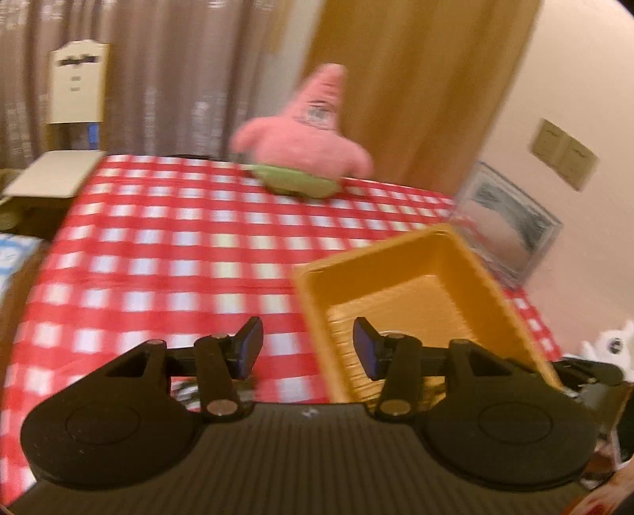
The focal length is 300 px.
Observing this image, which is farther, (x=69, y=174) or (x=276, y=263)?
(x=69, y=174)

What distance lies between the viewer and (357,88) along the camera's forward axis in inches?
19.89

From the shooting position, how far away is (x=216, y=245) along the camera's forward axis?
393mm

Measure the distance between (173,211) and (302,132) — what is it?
0.238 meters

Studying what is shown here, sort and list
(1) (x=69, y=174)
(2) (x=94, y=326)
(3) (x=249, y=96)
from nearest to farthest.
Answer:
(2) (x=94, y=326)
(1) (x=69, y=174)
(3) (x=249, y=96)

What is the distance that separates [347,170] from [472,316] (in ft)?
1.075

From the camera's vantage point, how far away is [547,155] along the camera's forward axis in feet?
1.519

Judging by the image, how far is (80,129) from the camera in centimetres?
103.7

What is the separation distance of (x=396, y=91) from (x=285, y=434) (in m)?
0.620

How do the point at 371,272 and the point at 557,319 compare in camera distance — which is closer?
the point at 371,272

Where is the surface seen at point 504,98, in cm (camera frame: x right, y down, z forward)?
(49.8, -39.0, 55.3)

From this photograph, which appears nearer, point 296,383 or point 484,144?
point 296,383

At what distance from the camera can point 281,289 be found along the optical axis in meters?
0.373

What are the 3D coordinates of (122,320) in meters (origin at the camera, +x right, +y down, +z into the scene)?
(-0.201, 0.075, 0.267)

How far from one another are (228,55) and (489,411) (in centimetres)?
141.2

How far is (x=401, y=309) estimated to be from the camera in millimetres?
361

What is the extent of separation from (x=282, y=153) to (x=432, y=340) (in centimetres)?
35.3

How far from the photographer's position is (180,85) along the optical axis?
1.116m

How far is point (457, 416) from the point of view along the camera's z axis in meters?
0.052

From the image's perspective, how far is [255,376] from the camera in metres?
0.277

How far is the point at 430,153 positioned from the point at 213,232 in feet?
1.755

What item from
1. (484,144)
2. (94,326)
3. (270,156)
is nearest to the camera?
(94,326)

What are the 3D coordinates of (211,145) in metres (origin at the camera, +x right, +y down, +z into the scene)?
(-0.492, -0.532, 1.361)
